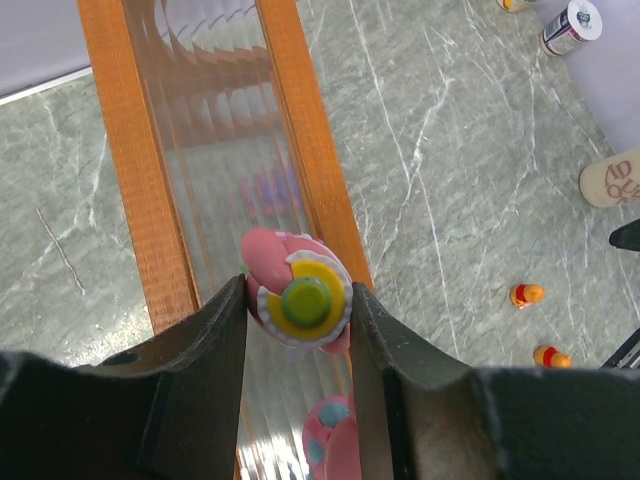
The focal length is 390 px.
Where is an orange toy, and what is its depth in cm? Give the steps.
Location: (523, 295)
Opposite edges: (511, 300), (542, 287)
Apparent size = √((542 - 511)² + (300 - 287)²) = 34 px
Real size ≈ 4.6 cm
Depth = focal length × real size / apparent size = 390 × 4.6 / 34 = 52.8 cm
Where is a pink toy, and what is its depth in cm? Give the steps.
Location: (301, 292)
Opposite edges: (292, 346), (299, 235)
Apparent size = √((299 - 292)² + (346 - 235)²) = 111 px
Real size ≈ 3.9 cm
Depth = focal length × real size / apparent size = 390 × 3.9 / 111 = 13.7 cm
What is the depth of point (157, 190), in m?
0.174
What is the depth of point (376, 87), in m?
0.562
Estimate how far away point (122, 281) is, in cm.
43.0
